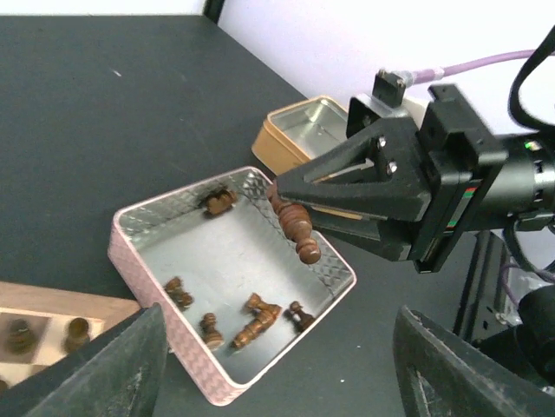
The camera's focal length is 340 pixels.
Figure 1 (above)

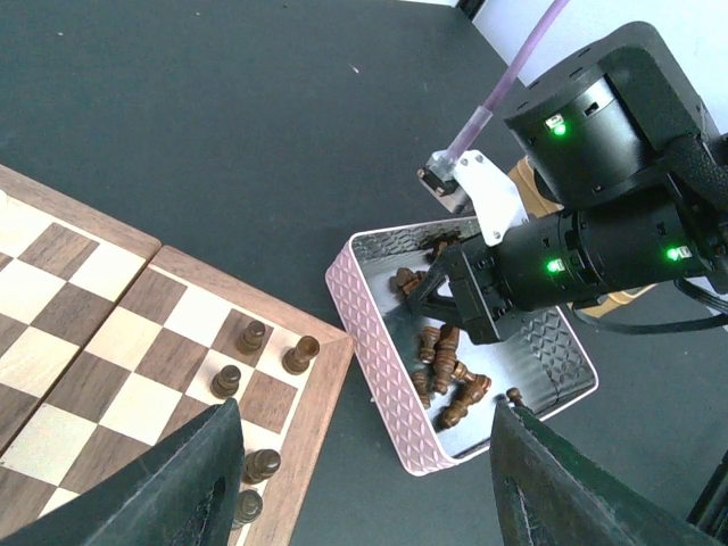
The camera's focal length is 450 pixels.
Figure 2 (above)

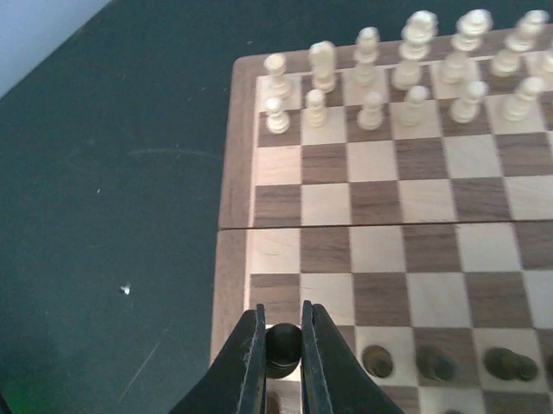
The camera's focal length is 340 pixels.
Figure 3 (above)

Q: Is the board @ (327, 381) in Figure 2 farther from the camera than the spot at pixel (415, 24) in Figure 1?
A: No
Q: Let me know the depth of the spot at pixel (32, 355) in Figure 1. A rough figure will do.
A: Roughly 21 cm
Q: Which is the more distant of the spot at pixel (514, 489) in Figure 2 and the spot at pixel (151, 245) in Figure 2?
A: The spot at pixel (151, 245) in Figure 2
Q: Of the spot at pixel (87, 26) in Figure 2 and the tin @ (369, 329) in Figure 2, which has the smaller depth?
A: The tin @ (369, 329) in Figure 2
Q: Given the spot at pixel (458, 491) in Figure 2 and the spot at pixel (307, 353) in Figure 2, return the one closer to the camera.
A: The spot at pixel (307, 353) in Figure 2
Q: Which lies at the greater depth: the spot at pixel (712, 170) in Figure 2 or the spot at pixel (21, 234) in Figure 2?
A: The spot at pixel (21, 234) in Figure 2
